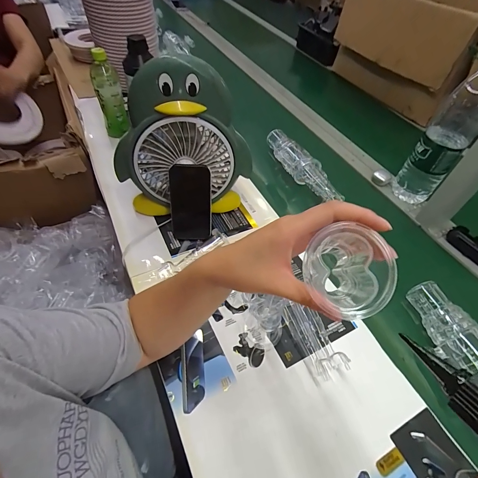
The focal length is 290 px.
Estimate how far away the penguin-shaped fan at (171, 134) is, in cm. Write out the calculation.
Opposite edges: (165, 56), (165, 214)
Actual span: about 29.8 cm
Apparent span = 214 - 56 = 158 px
Distance from the camera = focal length * actual span / apparent span = 290 * 29.8 / 158 = 54.7 cm
